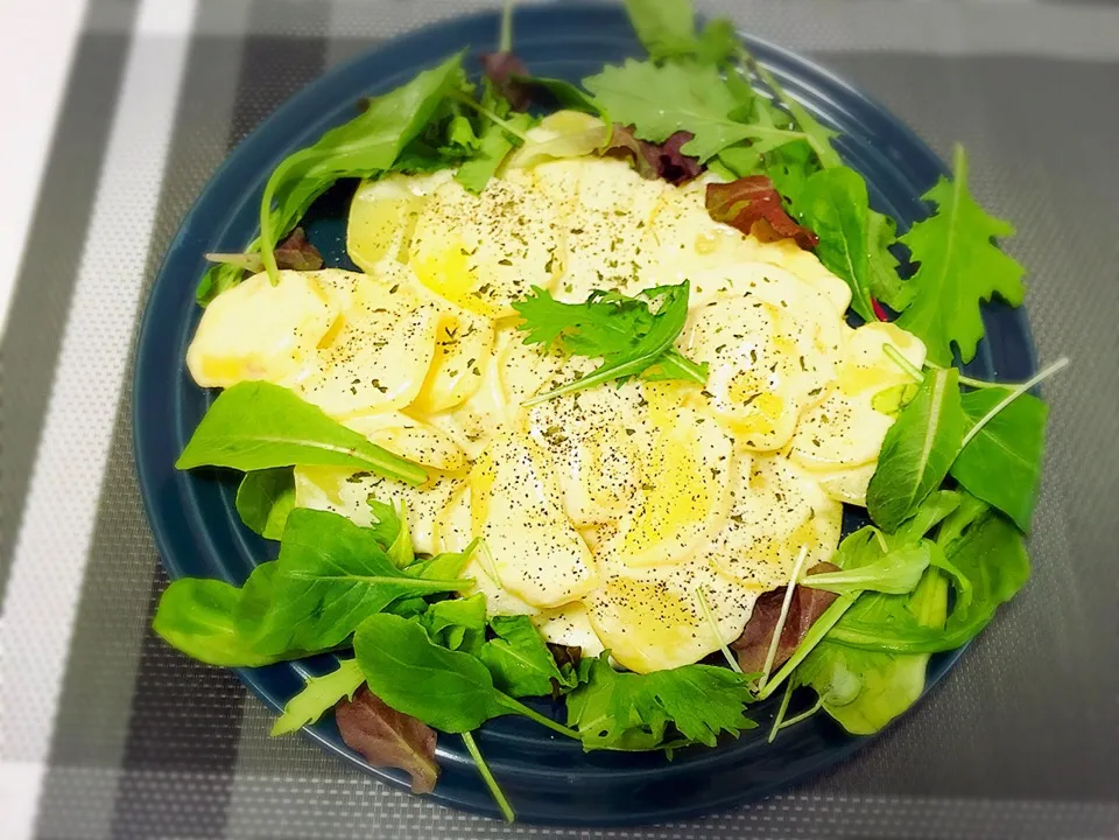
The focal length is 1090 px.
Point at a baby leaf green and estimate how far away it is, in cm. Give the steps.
Location: (282, 438)
Endpoints: (198, 424), (424, 473)
Size in pixels = sqrt((424 - 198)^2 + (473 - 424)^2) = 231 px
True size: about 6.6 cm
Distance = focal length * true size / size in pixels = 1090 * 6.6 / 231 = 31.1 cm
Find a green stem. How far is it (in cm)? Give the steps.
Location: (781, 620)
Endpoints: (759, 695), (806, 545)
Size in pixels = sqrt((806 - 759)^2 + (695 - 545)^2) = 157 px
True size: about 4.5 cm
Distance = focal length * true size / size in pixels = 1090 * 4.5 / 157 = 31.2 cm
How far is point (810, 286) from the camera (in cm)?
34.1
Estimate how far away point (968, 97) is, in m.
0.45
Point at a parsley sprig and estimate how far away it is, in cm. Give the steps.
Location: (613, 334)
Endpoints: (520, 327), (706, 366)
Size in pixels = sqrt((706 - 520)^2 + (366 - 327)^2) = 190 px
True size: about 5.5 cm
Distance = focal length * true size / size in pixels = 1090 * 5.5 / 190 = 31.6 cm
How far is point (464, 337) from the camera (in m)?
0.33
